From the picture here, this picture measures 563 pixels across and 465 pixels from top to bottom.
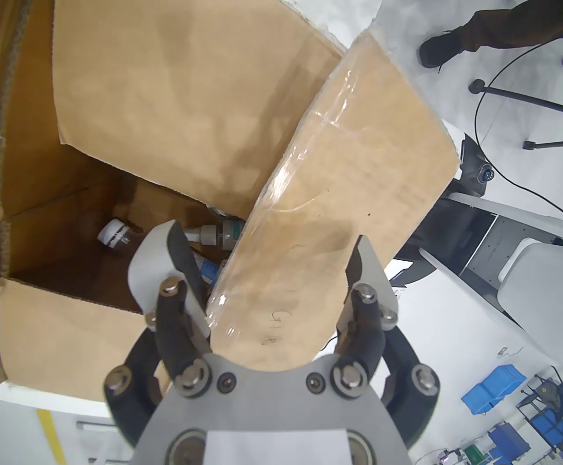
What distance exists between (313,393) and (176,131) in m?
0.143

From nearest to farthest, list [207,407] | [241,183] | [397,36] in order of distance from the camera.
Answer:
[207,407] < [241,183] < [397,36]

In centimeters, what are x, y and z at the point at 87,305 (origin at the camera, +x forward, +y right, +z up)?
(12.6, -11.8, -4.4)

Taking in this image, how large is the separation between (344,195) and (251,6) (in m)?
0.099

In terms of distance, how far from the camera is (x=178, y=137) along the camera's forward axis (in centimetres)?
12.6

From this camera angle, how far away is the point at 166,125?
121 millimetres

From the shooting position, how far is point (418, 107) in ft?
0.334

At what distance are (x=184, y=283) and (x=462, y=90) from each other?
1.358 metres

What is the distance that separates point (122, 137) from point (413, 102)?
16.4 cm

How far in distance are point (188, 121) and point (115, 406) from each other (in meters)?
0.135

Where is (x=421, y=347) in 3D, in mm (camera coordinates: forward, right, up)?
(1670, 1223, -929)

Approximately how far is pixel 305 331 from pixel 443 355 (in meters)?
2.398

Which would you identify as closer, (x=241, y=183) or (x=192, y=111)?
(x=192, y=111)

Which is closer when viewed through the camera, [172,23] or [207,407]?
[207,407]

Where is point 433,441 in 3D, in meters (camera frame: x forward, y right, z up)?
(2.563, 2.202, -2.834)

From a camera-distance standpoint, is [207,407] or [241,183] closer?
[207,407]

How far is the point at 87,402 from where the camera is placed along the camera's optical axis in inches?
13.98

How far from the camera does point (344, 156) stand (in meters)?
0.107

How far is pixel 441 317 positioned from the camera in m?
1.544

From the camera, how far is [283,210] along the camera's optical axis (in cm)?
11.4

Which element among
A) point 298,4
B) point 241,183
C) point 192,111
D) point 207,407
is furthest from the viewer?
point 298,4

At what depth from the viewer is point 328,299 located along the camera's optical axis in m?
0.154

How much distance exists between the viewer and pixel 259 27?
9.3cm
